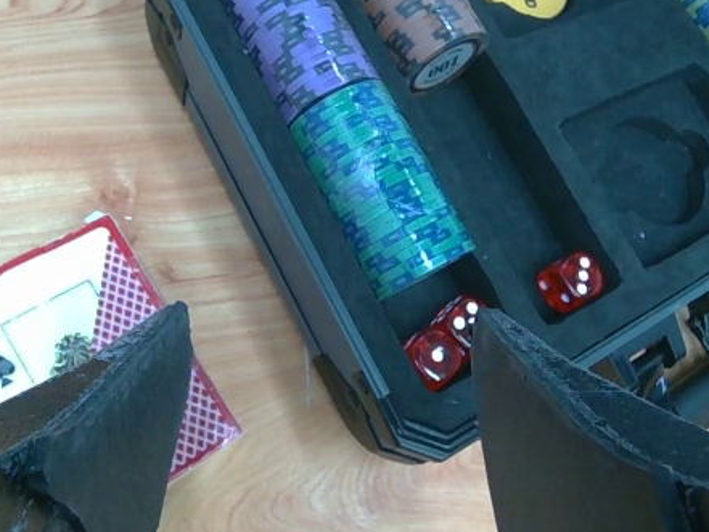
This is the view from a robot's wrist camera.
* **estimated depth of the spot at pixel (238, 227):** 278 mm.
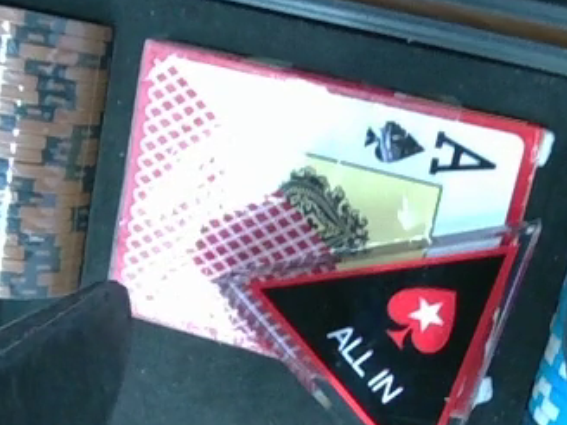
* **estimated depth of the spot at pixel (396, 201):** 158 mm.
